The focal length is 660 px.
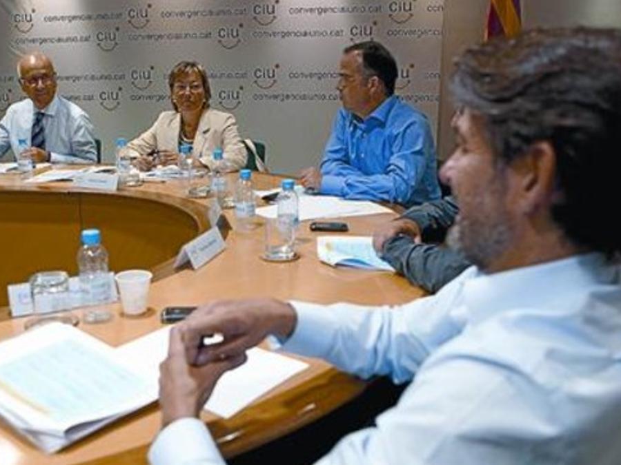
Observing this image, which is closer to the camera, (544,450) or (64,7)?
(544,450)

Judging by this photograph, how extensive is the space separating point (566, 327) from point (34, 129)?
3922mm

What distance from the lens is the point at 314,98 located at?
496 centimetres

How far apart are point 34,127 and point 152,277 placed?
2.71m

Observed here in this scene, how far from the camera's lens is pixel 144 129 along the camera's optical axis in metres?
5.31

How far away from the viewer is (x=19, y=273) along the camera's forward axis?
3.23 metres

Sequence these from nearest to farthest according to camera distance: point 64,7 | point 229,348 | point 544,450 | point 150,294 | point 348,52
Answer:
1. point 544,450
2. point 229,348
3. point 150,294
4. point 348,52
5. point 64,7

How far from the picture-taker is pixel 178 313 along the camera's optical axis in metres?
1.46

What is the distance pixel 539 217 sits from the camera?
0.75 metres

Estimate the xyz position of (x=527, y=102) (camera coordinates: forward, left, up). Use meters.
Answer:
(0.72, -0.24, 0.14)

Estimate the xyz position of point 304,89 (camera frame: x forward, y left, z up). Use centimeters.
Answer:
(496, 4, 108)

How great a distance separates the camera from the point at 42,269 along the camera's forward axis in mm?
3211

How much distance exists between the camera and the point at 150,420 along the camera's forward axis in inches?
41.6

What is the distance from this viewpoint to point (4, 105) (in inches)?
217

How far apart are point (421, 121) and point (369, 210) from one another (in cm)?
65

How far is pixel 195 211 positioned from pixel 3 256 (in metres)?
1.25

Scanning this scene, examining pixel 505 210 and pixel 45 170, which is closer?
pixel 505 210

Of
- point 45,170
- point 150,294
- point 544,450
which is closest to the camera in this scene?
point 544,450

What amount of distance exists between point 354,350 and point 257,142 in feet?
12.9

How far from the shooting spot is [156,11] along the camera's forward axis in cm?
506

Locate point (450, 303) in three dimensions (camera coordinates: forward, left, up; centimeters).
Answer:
(112, -24, -12)

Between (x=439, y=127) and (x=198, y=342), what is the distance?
161 inches

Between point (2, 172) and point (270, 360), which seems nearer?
point (270, 360)
